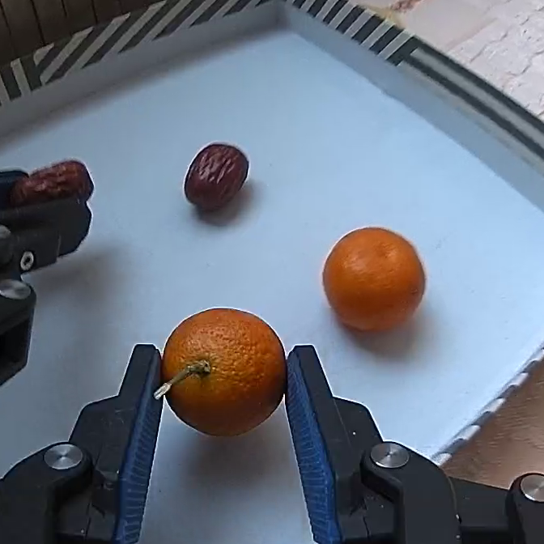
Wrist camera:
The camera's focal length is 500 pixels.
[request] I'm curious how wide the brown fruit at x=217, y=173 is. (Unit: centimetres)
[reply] A gripper closing on the brown fruit at x=217, y=173 needs an opening of about 2.0 cm.
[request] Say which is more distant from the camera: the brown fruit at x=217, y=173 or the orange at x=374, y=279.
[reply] Out of the brown fruit at x=217, y=173 and the orange at x=374, y=279, the one further from the camera is the brown fruit.
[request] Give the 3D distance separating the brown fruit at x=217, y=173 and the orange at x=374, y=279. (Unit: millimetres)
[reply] Going straight from the brown fruit at x=217, y=173 to the orange at x=374, y=279 covers 70 mm.
